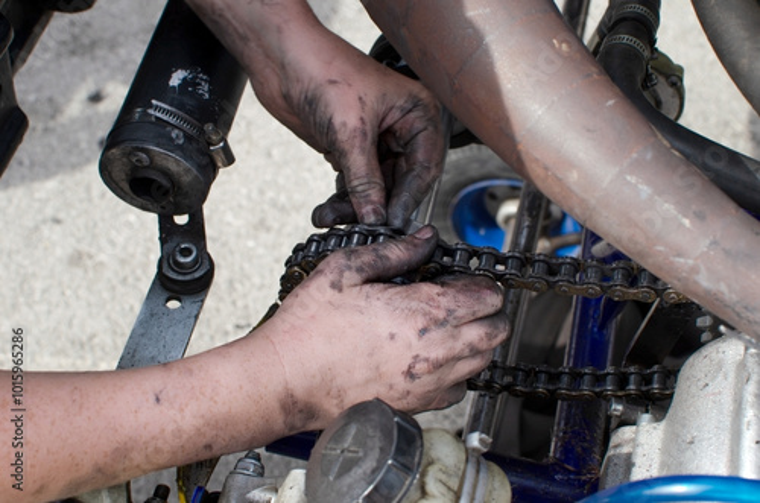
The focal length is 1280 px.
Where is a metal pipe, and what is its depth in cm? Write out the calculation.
Pixel: (514, 316)
Opposite edges: (478, 450), (535, 189)
Size in the image = √((535 - 478)² + (450 - 189)²) = 267 px
True size ≈ 18.2 cm
Depth = focal length × true size / size in the image = 1280 × 18.2 / 267 = 87.3 cm
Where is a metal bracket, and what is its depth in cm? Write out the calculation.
Pixel: (172, 295)
Opposite edges: (146, 365), (199, 210)
Size in the image = √((199 - 146)² + (365 - 210)²) = 164 px
True size ≈ 10.1 cm
Depth = focal length × true size / size in the image = 1280 × 10.1 / 164 = 78.8 cm
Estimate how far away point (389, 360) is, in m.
0.658
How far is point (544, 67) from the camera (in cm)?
61.8
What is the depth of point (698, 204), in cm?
59.4
